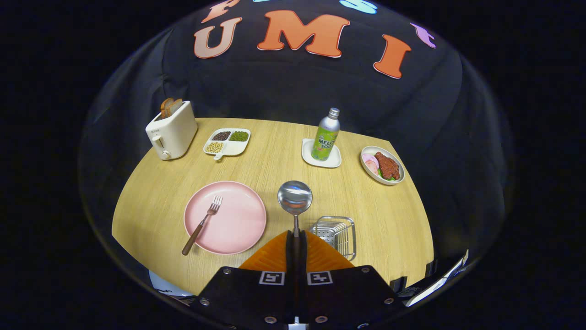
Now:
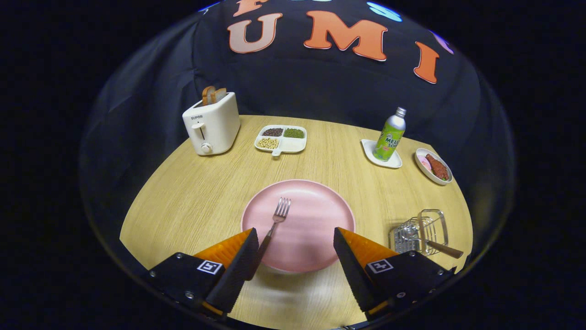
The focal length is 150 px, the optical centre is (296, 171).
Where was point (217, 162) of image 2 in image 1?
[175, 166]
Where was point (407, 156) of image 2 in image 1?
[352, 154]
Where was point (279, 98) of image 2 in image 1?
[235, 99]
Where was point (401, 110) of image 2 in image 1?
[333, 111]
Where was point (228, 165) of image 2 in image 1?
[183, 168]
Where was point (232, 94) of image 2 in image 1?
[188, 103]
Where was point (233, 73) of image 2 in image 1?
[197, 76]
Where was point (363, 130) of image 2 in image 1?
[311, 128]
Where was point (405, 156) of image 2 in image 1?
[350, 155]
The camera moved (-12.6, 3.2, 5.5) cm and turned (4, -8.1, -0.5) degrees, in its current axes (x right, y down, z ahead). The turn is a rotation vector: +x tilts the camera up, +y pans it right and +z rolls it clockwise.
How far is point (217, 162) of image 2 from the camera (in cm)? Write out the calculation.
Match in image 1: (175, 166)
Lens distortion: too large to triangulate
Depth by eye ≈ 38.6 cm
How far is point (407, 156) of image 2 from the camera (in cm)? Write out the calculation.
Match in image 1: (352, 154)
Lens distortion: too large to triangulate
Depth by eye ≈ 45.0 cm
